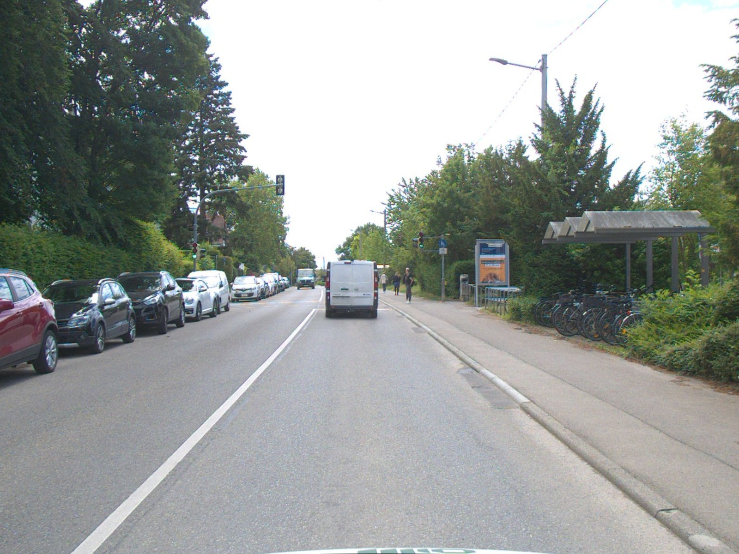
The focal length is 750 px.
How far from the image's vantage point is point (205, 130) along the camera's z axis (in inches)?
3101

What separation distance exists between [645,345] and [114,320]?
36.6 ft

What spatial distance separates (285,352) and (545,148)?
12752 millimetres

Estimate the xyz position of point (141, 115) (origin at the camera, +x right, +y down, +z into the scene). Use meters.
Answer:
(-8.97, -6.06, 29.41)

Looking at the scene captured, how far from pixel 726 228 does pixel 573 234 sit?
843cm

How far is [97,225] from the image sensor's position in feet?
89.0

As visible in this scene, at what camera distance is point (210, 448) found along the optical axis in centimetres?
651

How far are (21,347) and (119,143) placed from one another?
19.4m

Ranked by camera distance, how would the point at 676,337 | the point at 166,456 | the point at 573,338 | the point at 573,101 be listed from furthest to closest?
the point at 573,101 > the point at 573,338 > the point at 676,337 > the point at 166,456

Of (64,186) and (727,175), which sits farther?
(64,186)

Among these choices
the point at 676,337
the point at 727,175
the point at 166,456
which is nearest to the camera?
the point at 166,456

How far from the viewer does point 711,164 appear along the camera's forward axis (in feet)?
31.8

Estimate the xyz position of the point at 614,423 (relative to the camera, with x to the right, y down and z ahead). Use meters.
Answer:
(2.46, 1.40, 7.46)

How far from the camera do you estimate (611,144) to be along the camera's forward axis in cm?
2340

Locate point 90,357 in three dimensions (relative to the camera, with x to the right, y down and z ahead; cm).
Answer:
(-546, 149, 1467)

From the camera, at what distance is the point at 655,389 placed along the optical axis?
9.52 meters

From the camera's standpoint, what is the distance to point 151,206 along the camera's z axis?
29569 mm

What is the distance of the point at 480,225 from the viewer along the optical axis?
36.0m

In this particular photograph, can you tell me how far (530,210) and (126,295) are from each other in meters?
11.7

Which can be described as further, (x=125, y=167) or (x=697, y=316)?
(x=125, y=167)

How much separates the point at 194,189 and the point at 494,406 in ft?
231

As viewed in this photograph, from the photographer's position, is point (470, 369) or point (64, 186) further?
point (64, 186)

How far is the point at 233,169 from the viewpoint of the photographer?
79028mm
